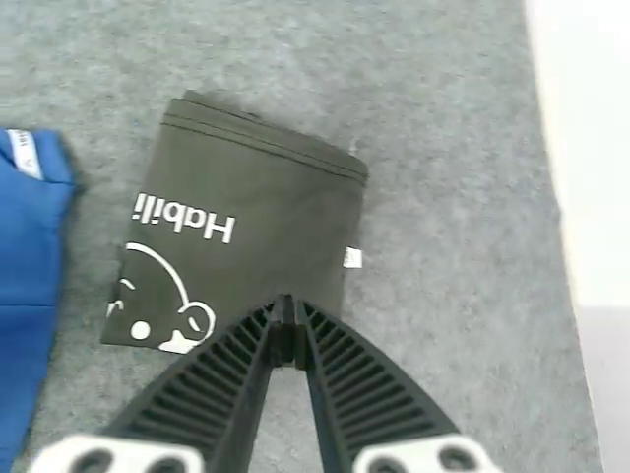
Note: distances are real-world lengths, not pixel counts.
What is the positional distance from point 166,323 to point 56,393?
78mm

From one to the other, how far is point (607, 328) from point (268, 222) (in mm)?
331

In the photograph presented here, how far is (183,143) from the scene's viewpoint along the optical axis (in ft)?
0.980

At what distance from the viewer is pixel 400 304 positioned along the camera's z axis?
0.370 metres

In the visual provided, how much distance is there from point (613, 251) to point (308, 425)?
12.24 inches

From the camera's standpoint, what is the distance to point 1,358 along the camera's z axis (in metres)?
0.264

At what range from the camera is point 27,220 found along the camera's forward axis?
0.272 meters

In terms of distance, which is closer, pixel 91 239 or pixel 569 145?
pixel 91 239

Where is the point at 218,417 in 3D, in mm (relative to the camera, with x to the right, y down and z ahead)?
(-21, 35, 86)

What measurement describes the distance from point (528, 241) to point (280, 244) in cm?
24.7

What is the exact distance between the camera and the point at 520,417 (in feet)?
1.299

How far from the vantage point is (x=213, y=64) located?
33.9cm

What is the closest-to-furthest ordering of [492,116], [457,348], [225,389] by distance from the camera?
[225,389]
[457,348]
[492,116]

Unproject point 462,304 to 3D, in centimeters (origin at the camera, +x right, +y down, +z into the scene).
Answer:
(12.0, 5.9, 39.0)

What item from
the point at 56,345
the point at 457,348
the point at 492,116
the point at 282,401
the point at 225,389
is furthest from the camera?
the point at 492,116

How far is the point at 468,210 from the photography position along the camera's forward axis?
404 mm

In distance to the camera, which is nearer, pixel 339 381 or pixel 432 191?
pixel 339 381

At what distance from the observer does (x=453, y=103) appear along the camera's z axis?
0.411 metres

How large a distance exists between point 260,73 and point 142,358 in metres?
0.228

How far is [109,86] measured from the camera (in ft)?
1.023

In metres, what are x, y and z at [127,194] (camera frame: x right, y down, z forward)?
(-0.136, -0.029, 0.307)

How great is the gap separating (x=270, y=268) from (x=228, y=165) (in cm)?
7.9

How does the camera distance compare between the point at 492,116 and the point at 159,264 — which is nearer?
the point at 159,264
